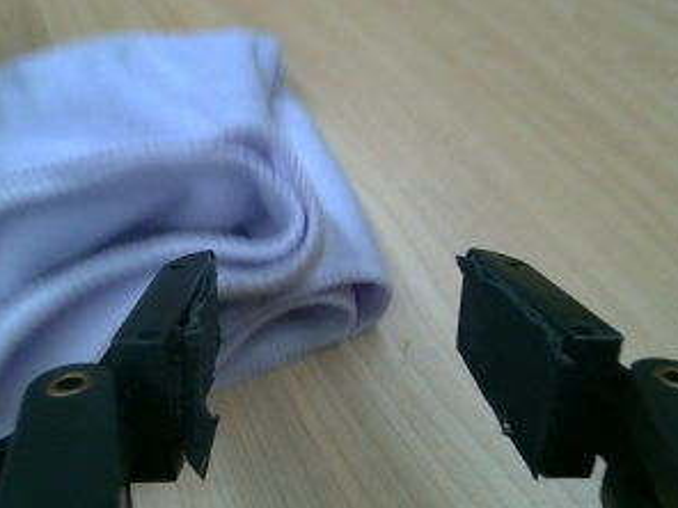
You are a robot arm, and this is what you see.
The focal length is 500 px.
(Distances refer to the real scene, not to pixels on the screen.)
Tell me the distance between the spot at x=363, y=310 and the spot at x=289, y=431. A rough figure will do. Roughly 2 inches
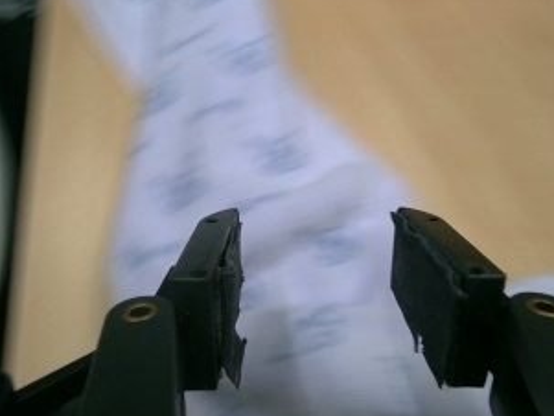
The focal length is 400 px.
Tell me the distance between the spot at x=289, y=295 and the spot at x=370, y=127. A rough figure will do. Roughly 5 inches
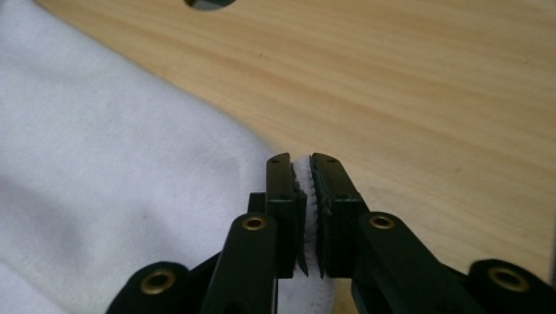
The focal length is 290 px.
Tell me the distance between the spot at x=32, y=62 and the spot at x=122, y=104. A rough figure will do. Roughly 3 inches
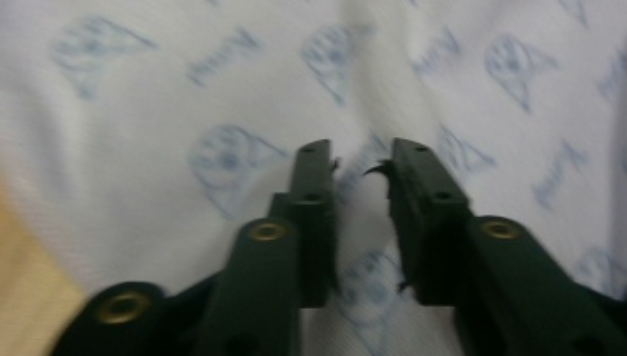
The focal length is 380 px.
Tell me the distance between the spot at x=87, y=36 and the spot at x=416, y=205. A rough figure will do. Roughly 5 inches
